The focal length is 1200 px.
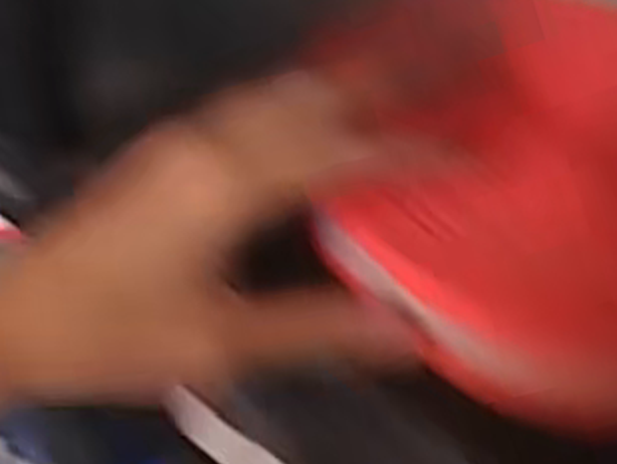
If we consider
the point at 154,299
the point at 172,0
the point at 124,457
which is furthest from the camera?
the point at 124,457

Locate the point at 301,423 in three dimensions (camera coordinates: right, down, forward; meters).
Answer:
(-0.003, 0.078, 0.506)

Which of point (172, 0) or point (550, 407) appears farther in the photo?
point (172, 0)

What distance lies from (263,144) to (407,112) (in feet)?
0.164

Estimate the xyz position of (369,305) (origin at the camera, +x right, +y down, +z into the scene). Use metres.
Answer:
(0.018, 0.022, 0.360)

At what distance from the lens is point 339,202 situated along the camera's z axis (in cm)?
36.2

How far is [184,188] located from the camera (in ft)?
1.153

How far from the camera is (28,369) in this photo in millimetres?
357

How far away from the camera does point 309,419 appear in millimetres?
503

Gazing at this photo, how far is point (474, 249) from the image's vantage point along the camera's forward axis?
36.8 cm

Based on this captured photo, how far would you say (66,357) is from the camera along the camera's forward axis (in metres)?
0.353

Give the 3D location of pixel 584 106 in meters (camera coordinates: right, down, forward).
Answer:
(0.092, -0.042, 0.397)

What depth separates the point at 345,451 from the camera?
0.508 m

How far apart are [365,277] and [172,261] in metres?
0.058

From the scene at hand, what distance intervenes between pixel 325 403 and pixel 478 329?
0.495 feet

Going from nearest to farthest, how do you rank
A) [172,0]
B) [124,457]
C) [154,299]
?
[154,299], [172,0], [124,457]

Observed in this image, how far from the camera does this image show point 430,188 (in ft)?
1.220

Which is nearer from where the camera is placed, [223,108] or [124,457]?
[223,108]

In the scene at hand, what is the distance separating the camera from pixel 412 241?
0.365m

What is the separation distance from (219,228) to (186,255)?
0.012m

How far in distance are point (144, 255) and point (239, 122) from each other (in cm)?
5.5

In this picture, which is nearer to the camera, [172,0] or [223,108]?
[223,108]

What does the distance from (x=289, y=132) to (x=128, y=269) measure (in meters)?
0.064
